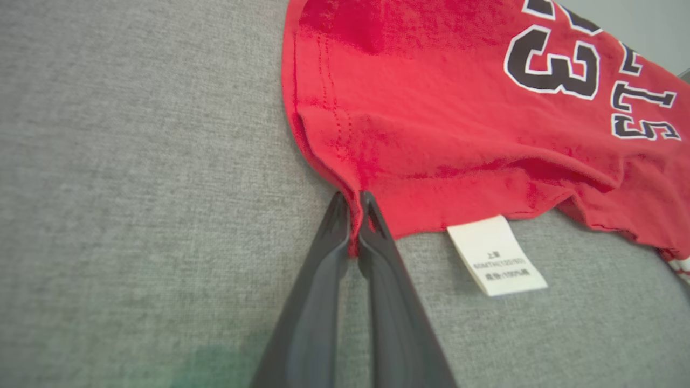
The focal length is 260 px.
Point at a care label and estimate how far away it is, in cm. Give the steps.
Pixel: (504, 272)
Opposite edges: (473, 222), (517, 292)
Size in the image = √((517 − 473)² + (292 − 222)²) = 83 px
Physical size ≈ 3.2 cm
Distance = focal length × physical size / size in the image = 260 × 3.2 / 83 = 10.0 cm
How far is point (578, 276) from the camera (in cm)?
13.0
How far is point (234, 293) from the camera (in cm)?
7.6
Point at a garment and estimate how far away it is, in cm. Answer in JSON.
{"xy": [475, 108], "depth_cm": 16.1}
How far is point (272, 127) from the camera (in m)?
0.108
